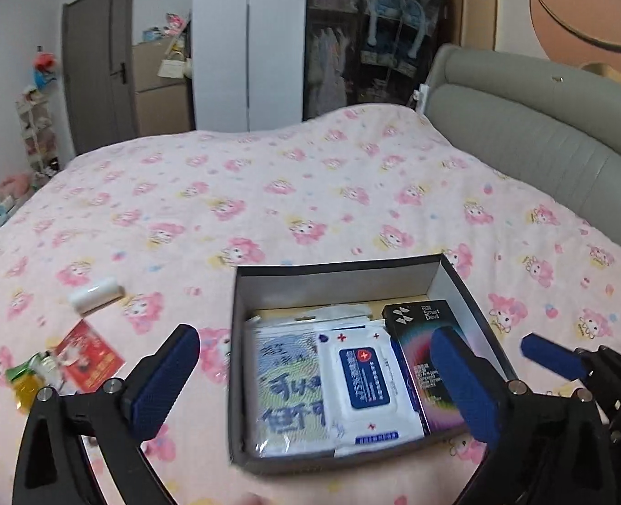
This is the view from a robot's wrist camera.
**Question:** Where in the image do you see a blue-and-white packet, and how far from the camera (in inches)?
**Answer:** (287, 383), 11.5 inches

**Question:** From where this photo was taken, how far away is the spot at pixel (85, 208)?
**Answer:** In camera coordinates, the spot at pixel (85, 208) has a depth of 24.5 inches.

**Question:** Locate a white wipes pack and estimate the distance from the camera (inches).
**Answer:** (366, 388), 10.4 inches

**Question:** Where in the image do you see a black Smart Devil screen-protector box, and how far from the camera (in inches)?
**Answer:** (423, 323), 13.2 inches

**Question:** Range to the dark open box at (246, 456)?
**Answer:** The dark open box at (246, 456) has a depth from the camera of 7.4 inches.

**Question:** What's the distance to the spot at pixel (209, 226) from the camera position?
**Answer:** The spot at pixel (209, 226) is at a depth of 22.4 inches.

